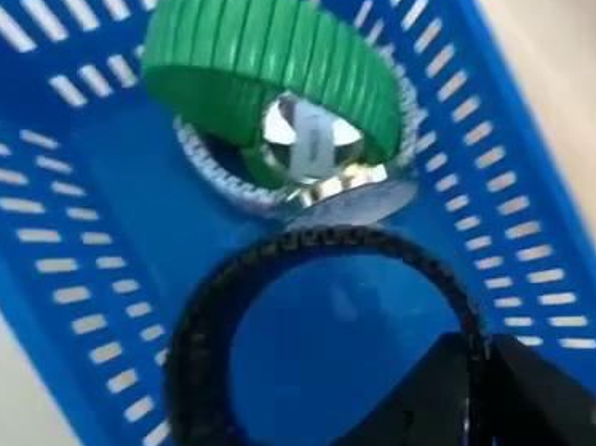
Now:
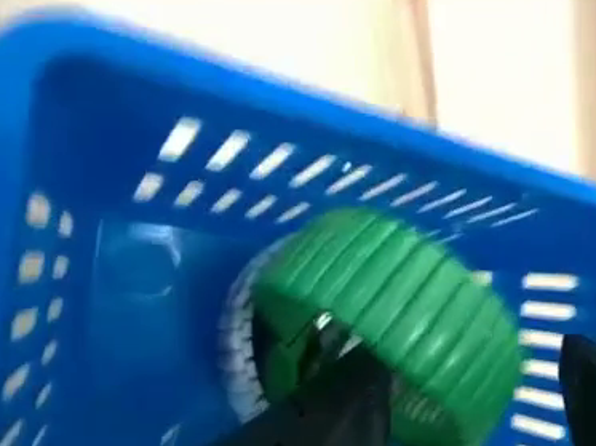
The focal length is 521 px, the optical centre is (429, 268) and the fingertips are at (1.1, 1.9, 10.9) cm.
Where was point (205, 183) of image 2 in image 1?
[89, 64]
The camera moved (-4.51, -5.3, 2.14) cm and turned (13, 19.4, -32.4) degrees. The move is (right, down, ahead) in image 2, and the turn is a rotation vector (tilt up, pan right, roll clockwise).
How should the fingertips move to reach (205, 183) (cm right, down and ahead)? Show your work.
Same point in image 1: (89, 64)
Lens distortion: small
With the camera's turn undone = (89, 64) rotated by (-13, -19.4, 32.4) degrees = (12, -71)
Parallax in y = -71 - 183 = -254 px
Pixels from centre = -71 - 268 = -339 px
Depth = (focal length * move down - pixels from centre * move ahead) / parallax = (521 * (-5.3) - (-339) * 2.14) / (-254) = (-2761.3 - (-725.46)) / (-254) = -2035.84 / (-254) = 8.0 cm
Right of the camera = (x - centre x) * depth / focal length = (205 - 429) * 8.0 / 521 = -3.4 cm
Down from the camera = (y - centre y) * depth / focal length = (183 - 268) * 8.0 / 521 = -1.3 cm
Offset = (right, down, depth) - fingertips = (-3.4, -1.3, 8.0) - (1.1, 1.9, 10.9) = (-4.5, -3.2, -2.9) cm
Between the fingers? no
